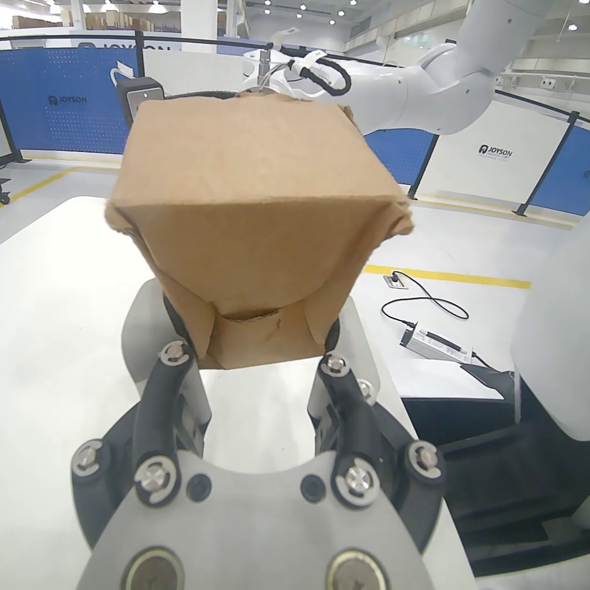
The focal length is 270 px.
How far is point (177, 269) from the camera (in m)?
0.070
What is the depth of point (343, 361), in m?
0.088
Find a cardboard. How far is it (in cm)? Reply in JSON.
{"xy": [256, 205], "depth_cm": 5.8}
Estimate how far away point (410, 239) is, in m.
2.129
